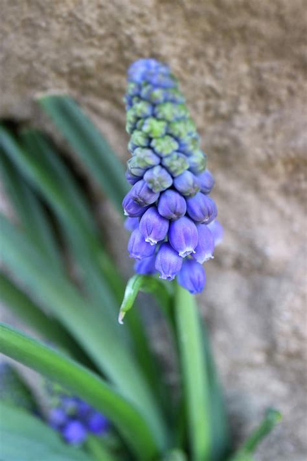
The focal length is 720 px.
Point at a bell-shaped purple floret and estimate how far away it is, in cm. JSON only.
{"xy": [183, 236], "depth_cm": 10.6}
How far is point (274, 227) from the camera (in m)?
0.143
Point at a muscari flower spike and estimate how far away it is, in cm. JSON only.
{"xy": [167, 181], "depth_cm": 10.6}
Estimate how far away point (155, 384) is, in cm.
15.7
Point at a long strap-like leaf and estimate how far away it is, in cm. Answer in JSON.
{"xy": [87, 144], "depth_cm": 13.8}
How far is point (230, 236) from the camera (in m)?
0.148
